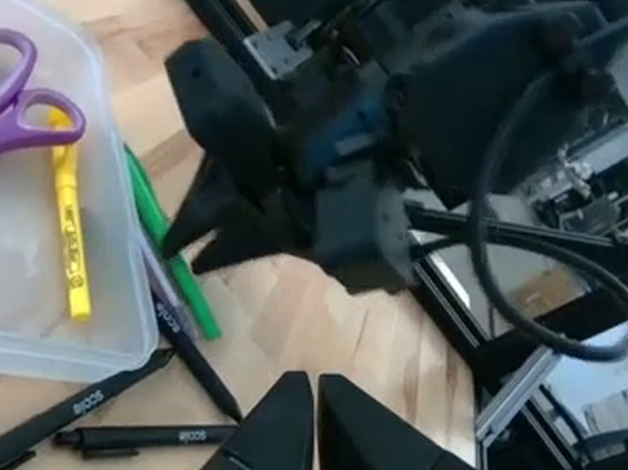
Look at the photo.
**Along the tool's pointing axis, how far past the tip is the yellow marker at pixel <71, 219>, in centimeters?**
21.4 cm

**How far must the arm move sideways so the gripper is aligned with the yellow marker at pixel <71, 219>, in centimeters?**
10.7 cm to the left

